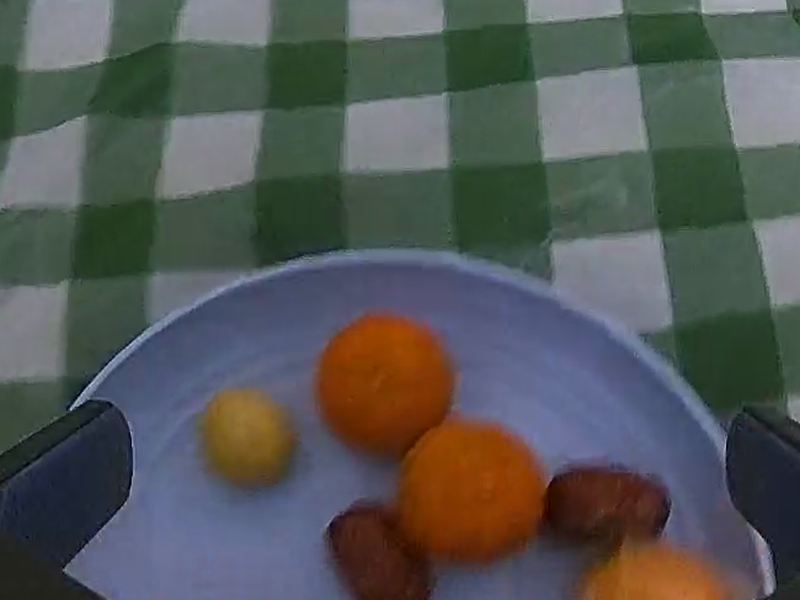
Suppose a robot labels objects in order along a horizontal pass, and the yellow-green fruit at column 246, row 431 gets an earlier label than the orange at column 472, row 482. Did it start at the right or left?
Left.
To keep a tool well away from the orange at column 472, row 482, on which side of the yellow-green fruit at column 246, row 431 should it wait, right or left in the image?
Left.
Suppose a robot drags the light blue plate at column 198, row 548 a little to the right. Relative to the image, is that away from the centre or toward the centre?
Toward the centre.
